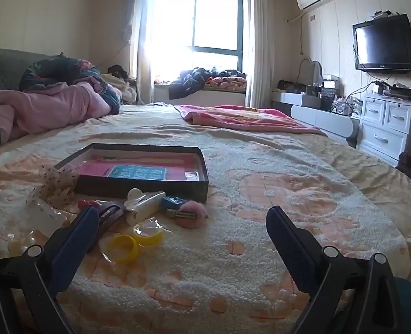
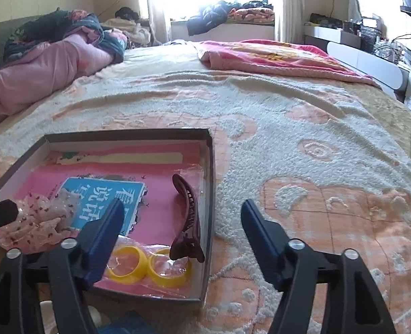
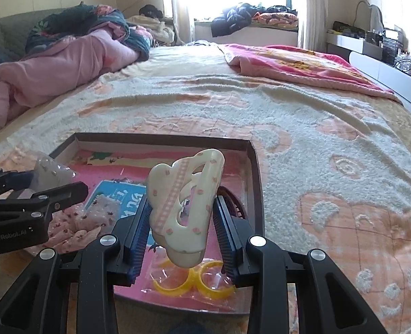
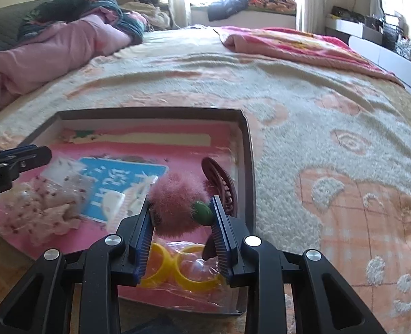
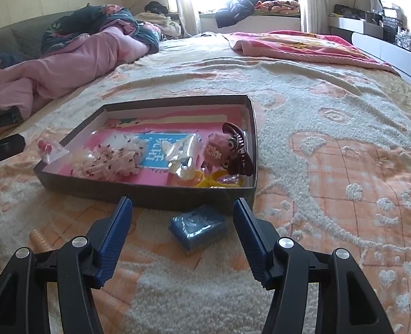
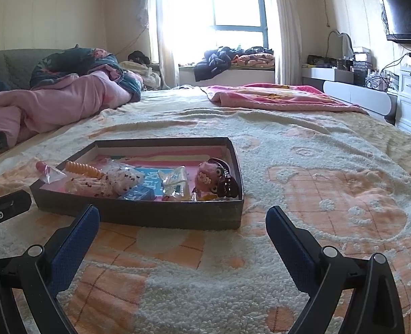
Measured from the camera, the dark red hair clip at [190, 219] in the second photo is 16.6 centimetres away.
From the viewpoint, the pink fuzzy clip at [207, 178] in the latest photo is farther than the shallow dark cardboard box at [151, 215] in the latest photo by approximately 4.2 centimetres.
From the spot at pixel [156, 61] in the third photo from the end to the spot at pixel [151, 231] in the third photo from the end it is 62.6 centimetres.
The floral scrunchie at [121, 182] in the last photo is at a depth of 26.3 centimetres.
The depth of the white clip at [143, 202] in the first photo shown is 27.6 centimetres.
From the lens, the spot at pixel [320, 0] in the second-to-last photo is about 168.7 centimetres away.
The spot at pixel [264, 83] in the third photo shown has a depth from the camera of 55.0 centimetres.
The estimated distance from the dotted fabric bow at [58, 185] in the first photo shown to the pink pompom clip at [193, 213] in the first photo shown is 22.3 centimetres.
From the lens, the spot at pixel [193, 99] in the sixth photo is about 112.6 centimetres away.
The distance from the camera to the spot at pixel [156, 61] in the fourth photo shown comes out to 58.7 centimetres.
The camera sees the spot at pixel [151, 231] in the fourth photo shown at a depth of 9.9 centimetres.
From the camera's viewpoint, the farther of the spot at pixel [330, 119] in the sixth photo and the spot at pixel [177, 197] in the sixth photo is the spot at pixel [330, 119] in the sixth photo.
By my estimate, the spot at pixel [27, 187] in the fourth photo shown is 16.2 centimetres from the camera.
